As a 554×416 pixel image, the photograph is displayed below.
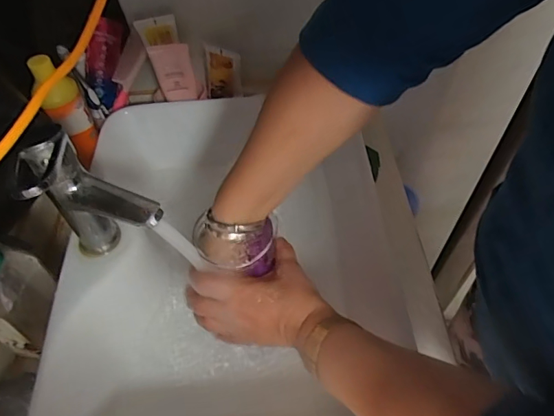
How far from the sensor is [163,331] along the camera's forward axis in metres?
0.512

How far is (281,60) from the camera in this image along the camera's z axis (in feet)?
2.346

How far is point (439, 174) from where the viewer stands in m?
0.969

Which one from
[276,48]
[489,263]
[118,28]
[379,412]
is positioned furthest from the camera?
[276,48]

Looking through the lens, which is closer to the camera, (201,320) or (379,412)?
(379,412)

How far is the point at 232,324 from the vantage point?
0.427 metres

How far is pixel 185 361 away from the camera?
19.51 inches

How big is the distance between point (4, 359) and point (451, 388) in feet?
1.544

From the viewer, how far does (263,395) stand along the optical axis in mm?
467

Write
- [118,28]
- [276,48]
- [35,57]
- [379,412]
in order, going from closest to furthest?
[379,412], [35,57], [118,28], [276,48]

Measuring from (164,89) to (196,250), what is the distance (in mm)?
315

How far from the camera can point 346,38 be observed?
29.5 centimetres

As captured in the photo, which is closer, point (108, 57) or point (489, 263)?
point (489, 263)

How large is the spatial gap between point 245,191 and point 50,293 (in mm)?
243

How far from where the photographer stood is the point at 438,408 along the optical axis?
0.270 metres

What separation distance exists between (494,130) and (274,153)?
0.722 m

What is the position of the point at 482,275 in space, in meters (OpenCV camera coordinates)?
(0.164, 0.054, 0.353)

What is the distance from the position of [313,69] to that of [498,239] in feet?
0.576

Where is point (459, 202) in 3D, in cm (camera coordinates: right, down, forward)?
(42.8, -1.3, 103.0)

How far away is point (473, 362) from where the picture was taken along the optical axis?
2.120ft

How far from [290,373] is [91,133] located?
1.288ft

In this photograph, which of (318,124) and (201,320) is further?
(201,320)

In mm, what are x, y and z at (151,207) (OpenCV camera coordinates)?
(-111, -1, 390)
